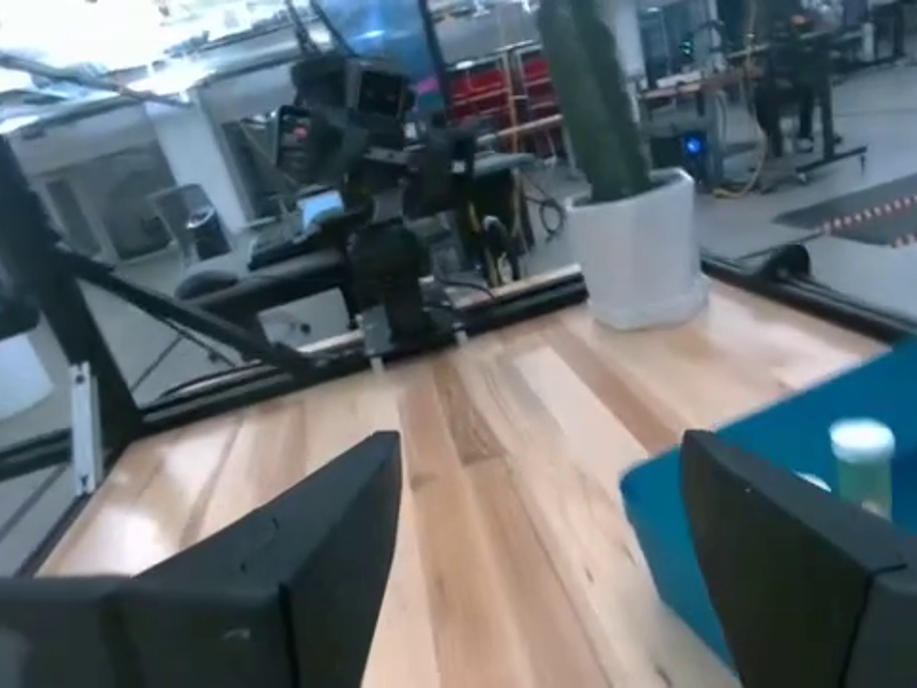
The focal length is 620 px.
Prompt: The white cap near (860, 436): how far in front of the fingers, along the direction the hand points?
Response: 17.3 centimeters ahead.

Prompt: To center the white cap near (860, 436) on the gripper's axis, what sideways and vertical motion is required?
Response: It's 18.0 centimeters to the right and 9.3 centimeters down in the gripper's frame.

